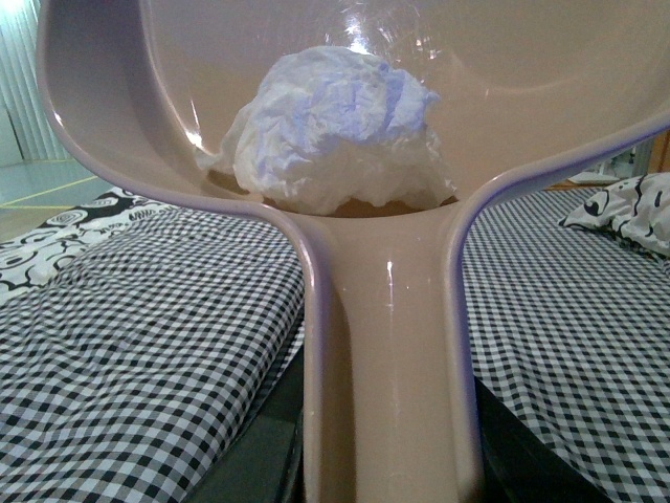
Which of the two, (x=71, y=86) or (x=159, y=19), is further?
(x=159, y=19)

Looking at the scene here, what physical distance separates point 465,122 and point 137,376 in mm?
490

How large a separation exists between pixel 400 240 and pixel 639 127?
5.0 centimetres

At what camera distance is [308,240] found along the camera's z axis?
8.1 centimetres

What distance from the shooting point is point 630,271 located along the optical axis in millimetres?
888

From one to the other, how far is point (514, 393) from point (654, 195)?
71.8 cm

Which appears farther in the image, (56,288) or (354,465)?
(56,288)

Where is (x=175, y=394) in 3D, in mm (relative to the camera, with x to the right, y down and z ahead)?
(-181, 156, 472)

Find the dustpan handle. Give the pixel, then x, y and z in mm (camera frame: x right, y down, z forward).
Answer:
(385, 356), at (10, 19, 81)

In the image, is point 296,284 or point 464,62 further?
point 296,284

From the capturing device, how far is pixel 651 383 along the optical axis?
56.3 cm

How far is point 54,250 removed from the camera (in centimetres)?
101.5

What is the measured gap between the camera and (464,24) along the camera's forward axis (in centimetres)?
16.1

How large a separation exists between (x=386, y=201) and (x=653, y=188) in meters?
1.125

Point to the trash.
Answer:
(333, 124)

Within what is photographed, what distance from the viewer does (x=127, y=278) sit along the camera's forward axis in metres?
0.749

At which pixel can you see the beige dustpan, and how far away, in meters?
[93, 104], 0.151 meters

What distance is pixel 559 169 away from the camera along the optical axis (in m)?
0.078

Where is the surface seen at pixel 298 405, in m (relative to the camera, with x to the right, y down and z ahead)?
(-0.006, 0.026, 0.074)

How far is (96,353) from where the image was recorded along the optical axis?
545 mm
